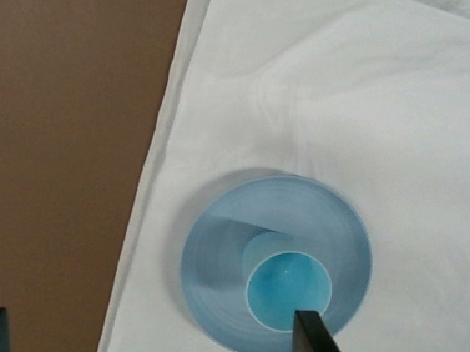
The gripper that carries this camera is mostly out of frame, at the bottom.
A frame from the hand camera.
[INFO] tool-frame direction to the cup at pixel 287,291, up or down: down
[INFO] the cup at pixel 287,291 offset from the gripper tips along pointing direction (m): 0.299
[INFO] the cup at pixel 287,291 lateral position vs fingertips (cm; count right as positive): 11.3
